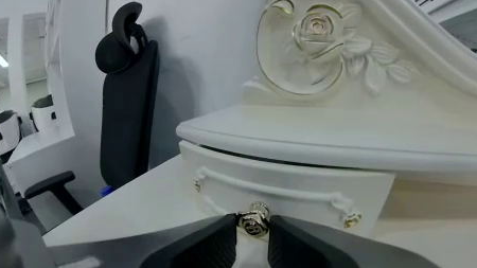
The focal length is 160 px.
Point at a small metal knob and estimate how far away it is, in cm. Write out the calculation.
Position in the image: (254, 220)
Edges: (253, 202), (253, 235)
Size in the image = 235 − 202 = 33 px
Real size ≈ 2.3 cm
Distance = focal length × real size / size in the image = 160 × 2.3 / 33 = 11.2 cm
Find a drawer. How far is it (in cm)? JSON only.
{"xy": [347, 200], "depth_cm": 10.3}
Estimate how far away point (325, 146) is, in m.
0.09
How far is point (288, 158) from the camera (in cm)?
9.9
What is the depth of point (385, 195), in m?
0.10
